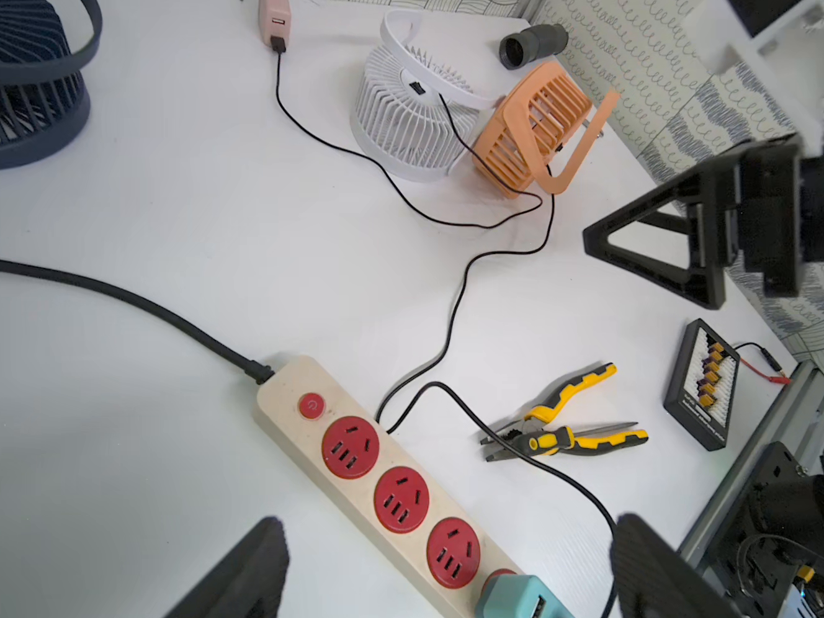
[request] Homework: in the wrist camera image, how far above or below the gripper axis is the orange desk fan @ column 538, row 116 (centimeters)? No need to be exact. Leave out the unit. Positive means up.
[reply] 5
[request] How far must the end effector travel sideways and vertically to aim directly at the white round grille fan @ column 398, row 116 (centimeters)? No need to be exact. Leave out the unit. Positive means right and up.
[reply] (-5, 6)
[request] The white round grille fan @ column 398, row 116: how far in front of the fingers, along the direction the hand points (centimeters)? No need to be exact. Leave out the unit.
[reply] 38
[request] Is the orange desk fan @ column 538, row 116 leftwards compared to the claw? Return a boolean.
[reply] False
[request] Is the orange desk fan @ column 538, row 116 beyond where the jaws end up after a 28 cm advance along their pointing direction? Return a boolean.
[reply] True
